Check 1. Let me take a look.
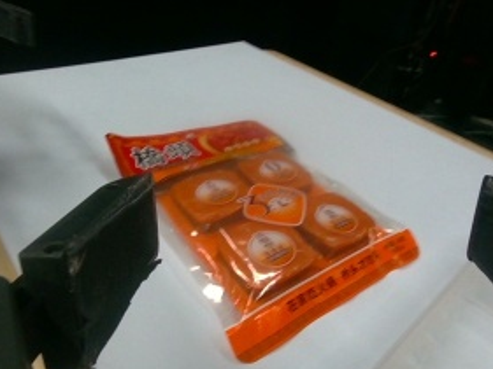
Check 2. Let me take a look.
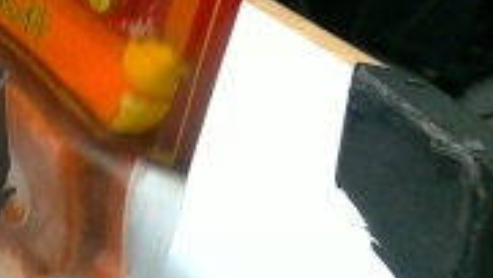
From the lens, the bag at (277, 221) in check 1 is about 0.31 m away.
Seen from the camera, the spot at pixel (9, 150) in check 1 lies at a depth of 0.40 m.
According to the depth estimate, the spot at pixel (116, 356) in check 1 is 0.24 m from the camera.
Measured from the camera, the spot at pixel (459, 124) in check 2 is 0.09 m away.
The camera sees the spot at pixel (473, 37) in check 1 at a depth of 1.85 m.
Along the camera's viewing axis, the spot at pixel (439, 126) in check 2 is 0.09 m out.
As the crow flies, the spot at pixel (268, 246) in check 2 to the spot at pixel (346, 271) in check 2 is 0.05 m.
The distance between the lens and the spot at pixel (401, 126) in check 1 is 0.53 m.
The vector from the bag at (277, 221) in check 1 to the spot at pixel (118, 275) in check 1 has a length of 0.24 m.
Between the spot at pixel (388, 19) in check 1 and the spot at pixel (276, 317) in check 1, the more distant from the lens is the spot at pixel (388, 19) in check 1.
